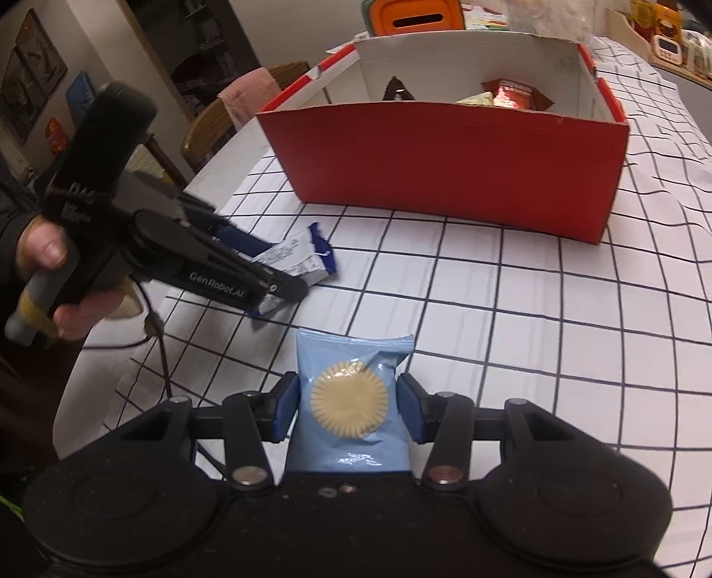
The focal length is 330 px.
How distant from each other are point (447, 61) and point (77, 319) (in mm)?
425

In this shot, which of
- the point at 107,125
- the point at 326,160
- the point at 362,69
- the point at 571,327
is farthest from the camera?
the point at 362,69

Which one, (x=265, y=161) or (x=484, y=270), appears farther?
(x=265, y=161)

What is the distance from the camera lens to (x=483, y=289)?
8.38 inches

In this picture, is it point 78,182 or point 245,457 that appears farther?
point 78,182

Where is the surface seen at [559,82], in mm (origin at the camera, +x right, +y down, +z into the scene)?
(232, -244, 250)

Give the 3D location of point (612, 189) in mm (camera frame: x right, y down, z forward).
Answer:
(170, -73, 153)

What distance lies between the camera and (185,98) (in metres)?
2.665

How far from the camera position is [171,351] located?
268 mm

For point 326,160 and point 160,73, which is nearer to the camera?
point 326,160

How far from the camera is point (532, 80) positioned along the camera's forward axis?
0.875ft

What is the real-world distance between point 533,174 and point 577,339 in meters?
0.109

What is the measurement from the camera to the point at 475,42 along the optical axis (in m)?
0.263

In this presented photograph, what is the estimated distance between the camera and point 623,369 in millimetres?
150

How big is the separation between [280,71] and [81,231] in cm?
81.6

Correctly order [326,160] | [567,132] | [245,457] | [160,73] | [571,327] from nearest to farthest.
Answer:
[245,457], [567,132], [571,327], [326,160], [160,73]

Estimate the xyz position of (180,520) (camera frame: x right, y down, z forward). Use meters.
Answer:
(-0.027, 0.036, 0.040)

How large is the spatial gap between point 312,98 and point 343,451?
316 mm

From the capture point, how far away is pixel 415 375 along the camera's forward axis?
19.5 centimetres

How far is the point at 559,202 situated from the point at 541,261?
0.045 m

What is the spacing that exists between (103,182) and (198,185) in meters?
0.376

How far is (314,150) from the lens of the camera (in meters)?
0.248

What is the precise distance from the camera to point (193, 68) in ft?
8.419
